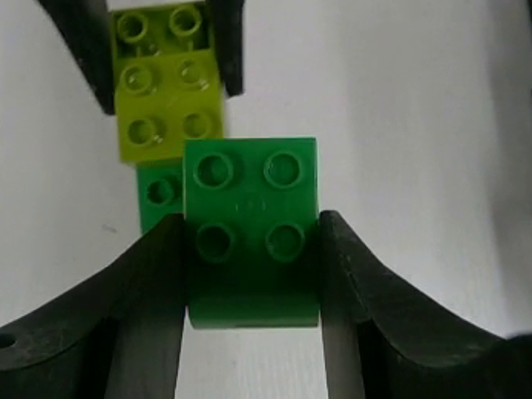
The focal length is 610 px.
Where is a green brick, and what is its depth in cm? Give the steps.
Position in the image: (250, 189)
Edges: (249, 140), (253, 326)
Size in the image = √((253 − 249)² + (326 − 140)²) = 186 px
Real size ≈ 4.4 cm
Depth = focal length × real size ÷ size in the image = 610 × 4.4 ÷ 186 = 14.4 cm
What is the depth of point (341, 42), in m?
0.407
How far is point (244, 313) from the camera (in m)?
0.142
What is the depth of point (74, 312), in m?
0.087
